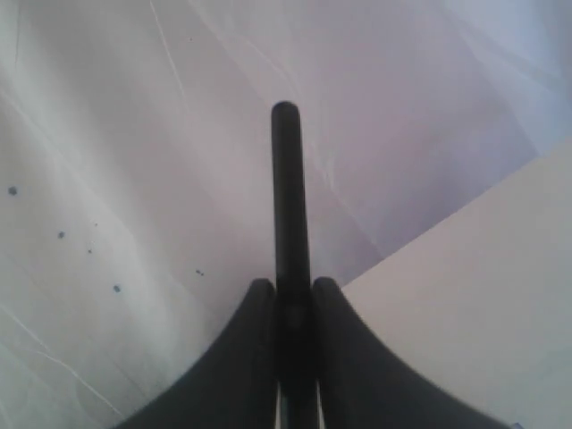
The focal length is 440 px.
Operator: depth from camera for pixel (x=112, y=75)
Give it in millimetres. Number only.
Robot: 536
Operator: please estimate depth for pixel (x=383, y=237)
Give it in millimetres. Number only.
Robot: 624
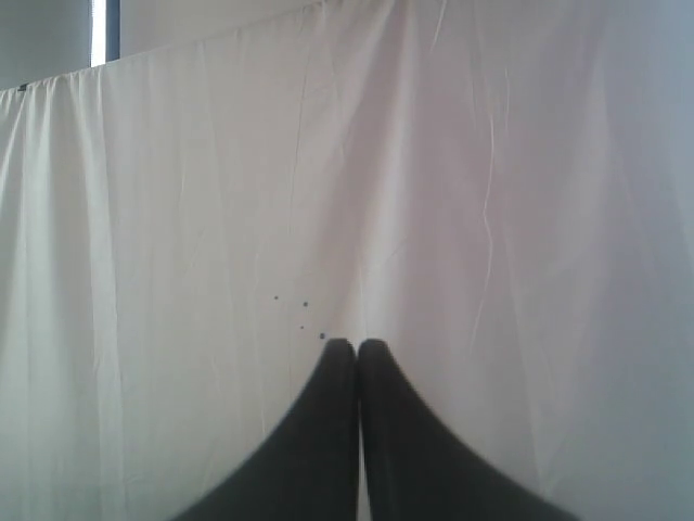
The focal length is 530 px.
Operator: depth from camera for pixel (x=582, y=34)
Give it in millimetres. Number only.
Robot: 800
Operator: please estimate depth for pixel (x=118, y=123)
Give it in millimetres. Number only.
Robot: 1144
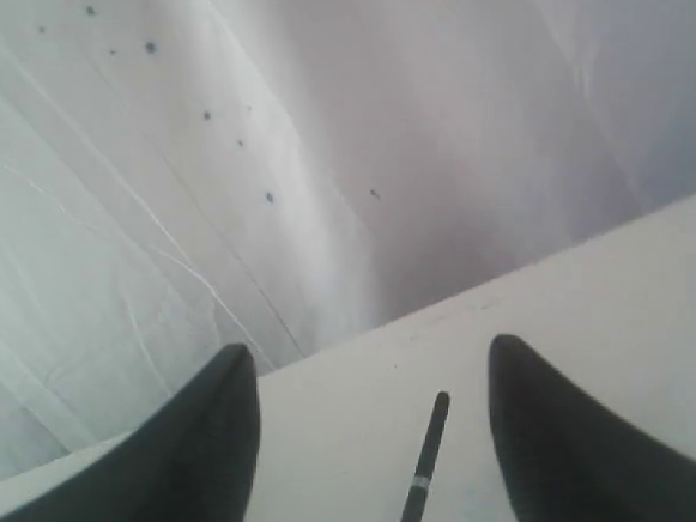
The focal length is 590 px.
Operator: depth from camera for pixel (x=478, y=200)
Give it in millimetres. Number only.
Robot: 584
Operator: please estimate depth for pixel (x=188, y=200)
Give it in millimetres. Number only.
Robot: 661
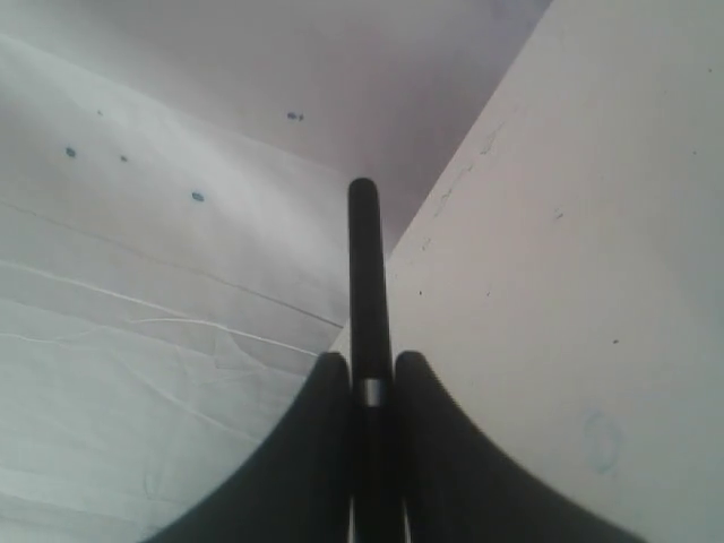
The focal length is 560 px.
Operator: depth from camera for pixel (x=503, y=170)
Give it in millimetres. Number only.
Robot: 292
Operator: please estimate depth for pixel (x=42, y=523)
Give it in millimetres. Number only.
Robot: 755
